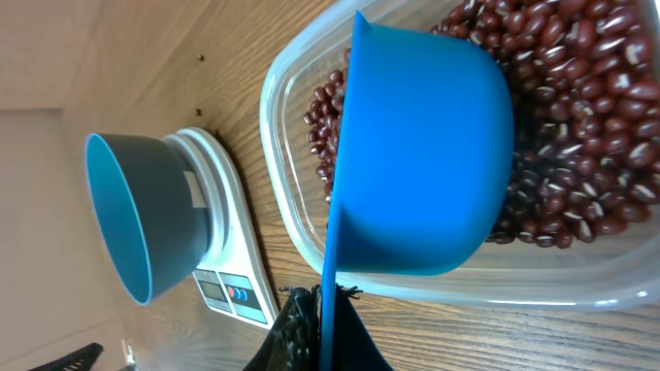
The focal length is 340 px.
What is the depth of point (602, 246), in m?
0.107
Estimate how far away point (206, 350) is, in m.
0.519
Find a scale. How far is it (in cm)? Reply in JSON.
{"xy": [230, 273], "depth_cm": 35.1}
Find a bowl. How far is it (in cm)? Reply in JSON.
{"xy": [145, 194], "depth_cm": 25.9}
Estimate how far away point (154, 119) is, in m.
0.462
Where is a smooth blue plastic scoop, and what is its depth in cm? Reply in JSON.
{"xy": [423, 170], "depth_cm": 9.3}
